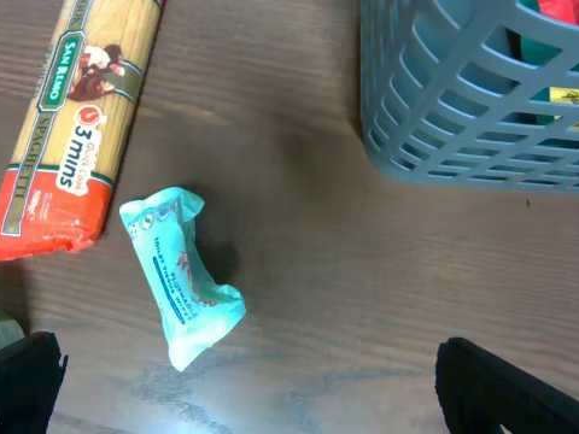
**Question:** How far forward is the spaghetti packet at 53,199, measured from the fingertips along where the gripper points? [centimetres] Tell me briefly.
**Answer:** That'd be 19.8cm.

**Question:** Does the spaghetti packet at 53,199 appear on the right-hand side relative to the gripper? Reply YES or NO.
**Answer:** NO

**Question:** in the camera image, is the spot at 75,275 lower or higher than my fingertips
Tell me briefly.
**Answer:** In the camera image, the spot at 75,275 appears higher than the fingertips.

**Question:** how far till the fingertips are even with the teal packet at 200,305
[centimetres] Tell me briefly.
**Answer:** About 12.6cm along the axis.

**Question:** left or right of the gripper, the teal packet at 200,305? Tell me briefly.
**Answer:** It's left for the teal packet at 200,305.

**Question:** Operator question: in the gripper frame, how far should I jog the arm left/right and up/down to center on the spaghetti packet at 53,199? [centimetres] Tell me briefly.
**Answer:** Go 14.5cm to the left and 4.4cm down.

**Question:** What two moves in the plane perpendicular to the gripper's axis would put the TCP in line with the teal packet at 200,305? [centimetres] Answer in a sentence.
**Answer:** It's 2.9cm to the left and 8.6cm down in the gripper's frame.

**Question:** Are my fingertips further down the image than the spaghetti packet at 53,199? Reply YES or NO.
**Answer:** YES.

